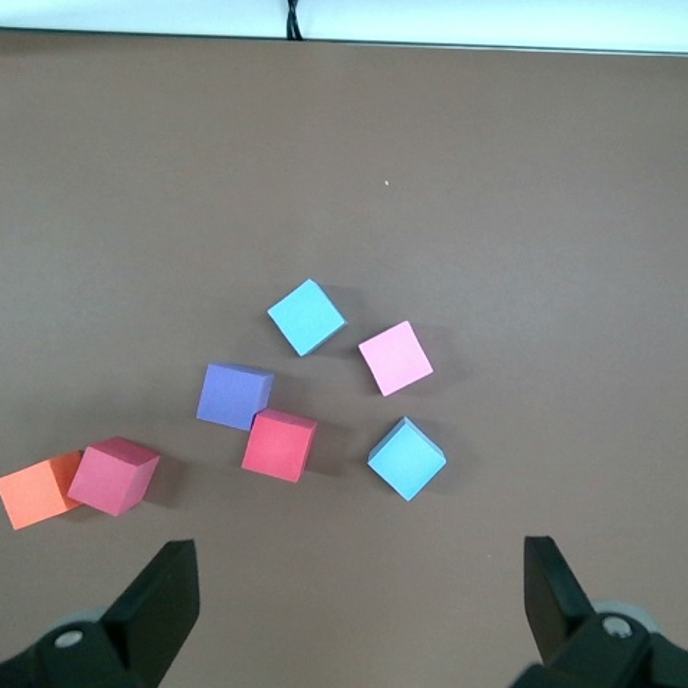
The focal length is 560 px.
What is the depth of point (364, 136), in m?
0.642
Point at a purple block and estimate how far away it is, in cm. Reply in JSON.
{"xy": [237, 390], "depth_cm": 59.1}
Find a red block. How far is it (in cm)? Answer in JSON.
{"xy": [281, 437], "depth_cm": 59.1}
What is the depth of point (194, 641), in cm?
65.3
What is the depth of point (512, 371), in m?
0.644
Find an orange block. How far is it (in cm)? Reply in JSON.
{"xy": [32, 493], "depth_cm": 59.3}
